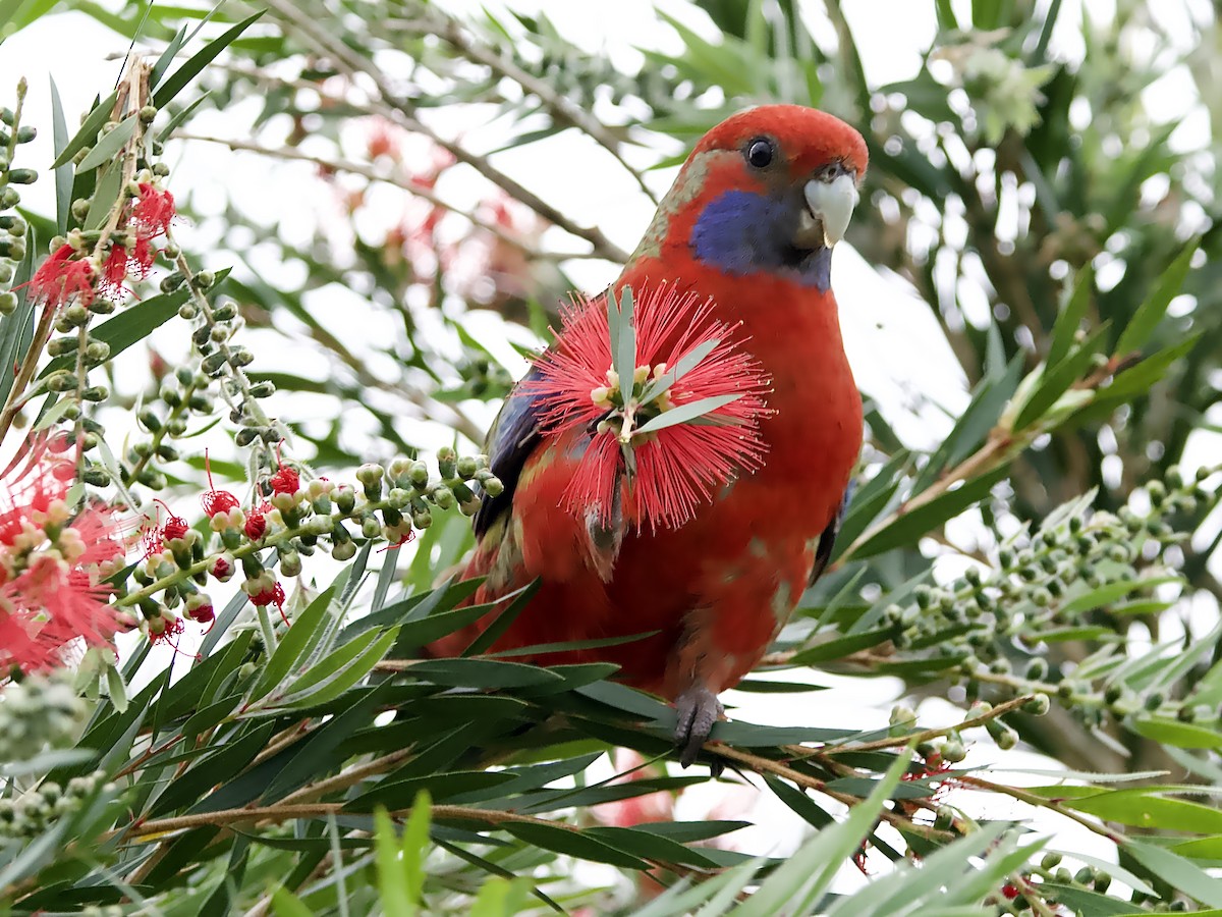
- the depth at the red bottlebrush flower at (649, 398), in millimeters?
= 547
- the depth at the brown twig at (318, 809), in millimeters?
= 582
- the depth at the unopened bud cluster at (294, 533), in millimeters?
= 506
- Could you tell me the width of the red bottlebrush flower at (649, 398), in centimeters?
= 6.8
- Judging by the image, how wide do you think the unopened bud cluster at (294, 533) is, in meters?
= 0.024
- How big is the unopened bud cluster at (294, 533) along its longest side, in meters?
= 0.097
